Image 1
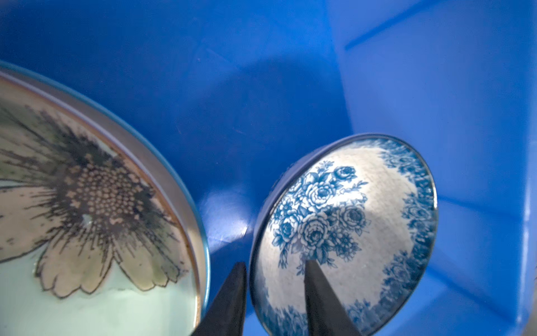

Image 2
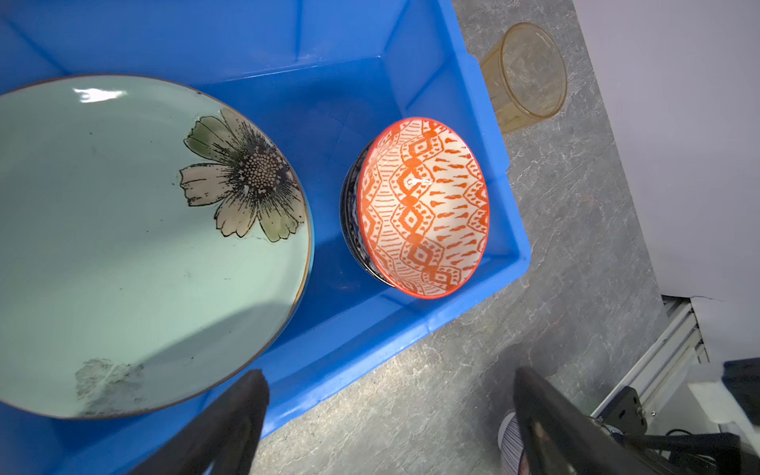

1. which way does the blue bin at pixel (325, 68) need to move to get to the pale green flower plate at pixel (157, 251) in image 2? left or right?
left
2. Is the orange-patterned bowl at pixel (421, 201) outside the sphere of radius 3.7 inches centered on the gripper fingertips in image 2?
yes
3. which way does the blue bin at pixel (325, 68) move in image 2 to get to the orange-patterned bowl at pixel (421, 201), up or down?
down
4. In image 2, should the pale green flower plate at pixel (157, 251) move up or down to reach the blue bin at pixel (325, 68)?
up
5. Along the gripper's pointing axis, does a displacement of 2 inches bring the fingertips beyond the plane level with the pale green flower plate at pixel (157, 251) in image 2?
no
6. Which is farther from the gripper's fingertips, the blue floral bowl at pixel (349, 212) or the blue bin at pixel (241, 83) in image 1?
the blue bin
